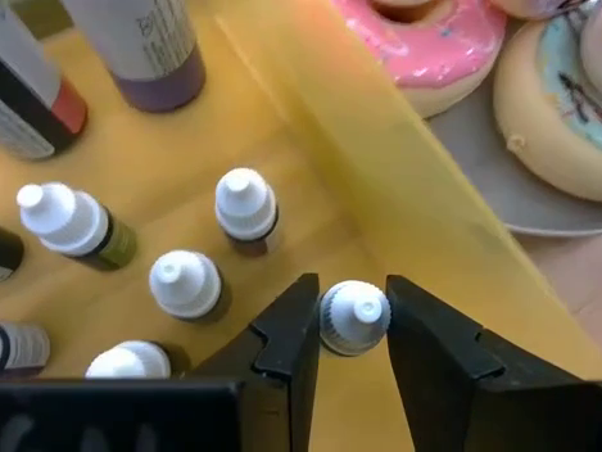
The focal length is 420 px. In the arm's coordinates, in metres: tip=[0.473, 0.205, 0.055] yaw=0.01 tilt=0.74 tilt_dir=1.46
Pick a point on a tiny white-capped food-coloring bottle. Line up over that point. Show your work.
Tiny white-capped food-coloring bottle: pixel (356, 316)
Where the gripper would land: (359, 297)
Offset right in the image ≈ -0.005 m
Offset up in the image ≈ -0.008 m
Image right, in the arm's axes = (cos(yaw), sin(yaw)) = (cos(0.01), sin(0.01)) = (1.000, 0.010)
Image up, in the arm's axes = (-sin(yaw), cos(yaw)) = (-0.010, 1.000)
Move = offset right × image right + offset up × image up = -0.005 × (1.000, 0.010) + (-0.008) × (-0.010, 1.000) = (-0.005, -0.008) m
Target = tip + move = (0.473, 0.205) + (-0.005, -0.008) = (0.468, 0.197) m
Distance to move = √((-0.005)² + (-0.008)²) = 0.009 m
Lined up before the move (within 0.02 m)? 0.009 < 0.02, so yes
